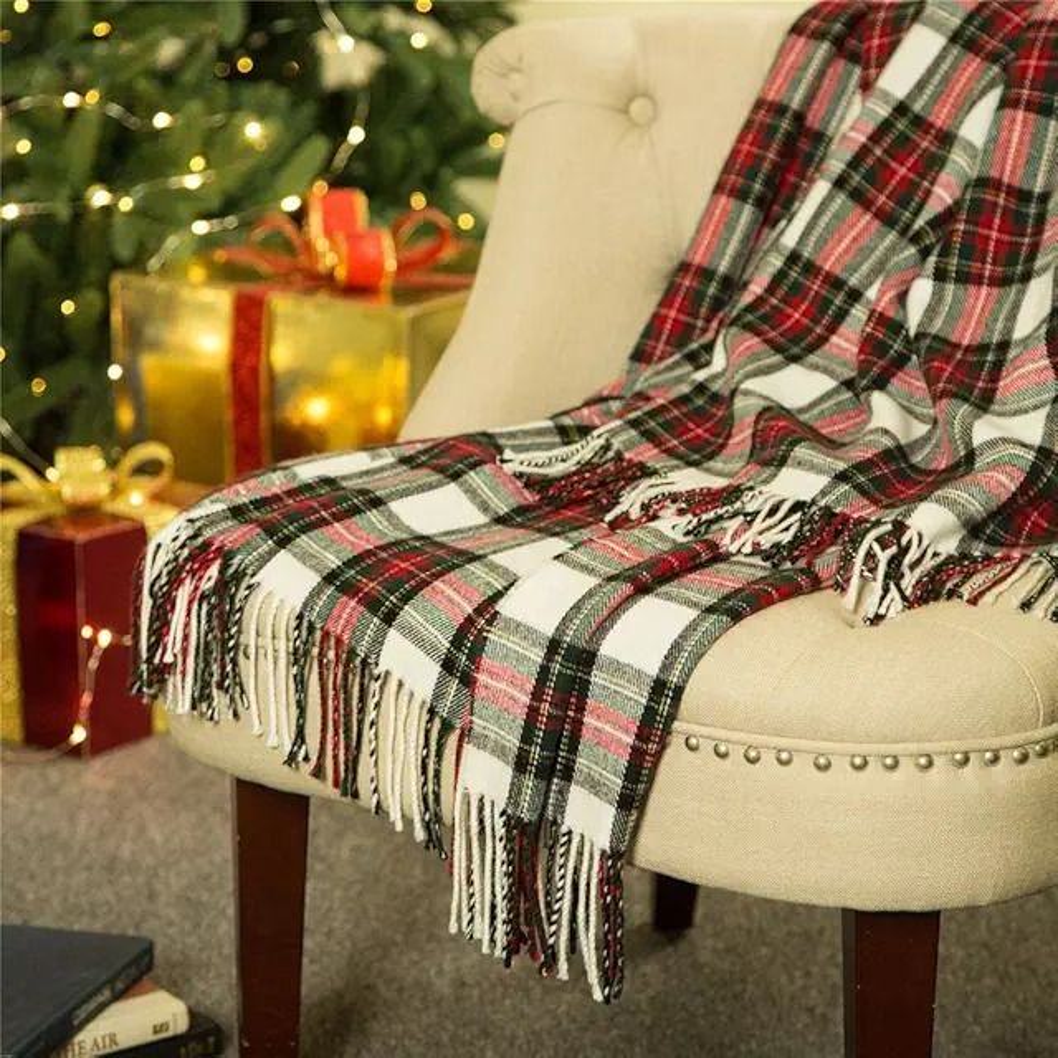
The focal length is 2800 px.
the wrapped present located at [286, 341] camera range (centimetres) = 260.1
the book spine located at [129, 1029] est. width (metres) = 0.032
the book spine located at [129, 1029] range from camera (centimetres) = 197.5
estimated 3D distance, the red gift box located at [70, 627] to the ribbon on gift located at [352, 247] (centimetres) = 44.4
